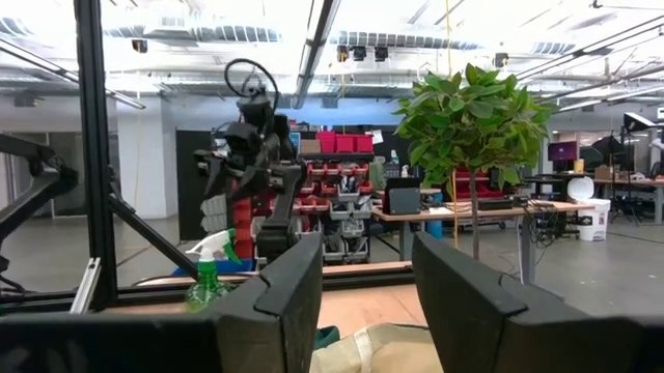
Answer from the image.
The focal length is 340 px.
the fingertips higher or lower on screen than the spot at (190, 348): higher
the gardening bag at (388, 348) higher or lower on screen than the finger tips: lower
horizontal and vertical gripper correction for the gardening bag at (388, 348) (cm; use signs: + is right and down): (3.5, 17.1)
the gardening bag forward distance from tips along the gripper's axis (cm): 12.3
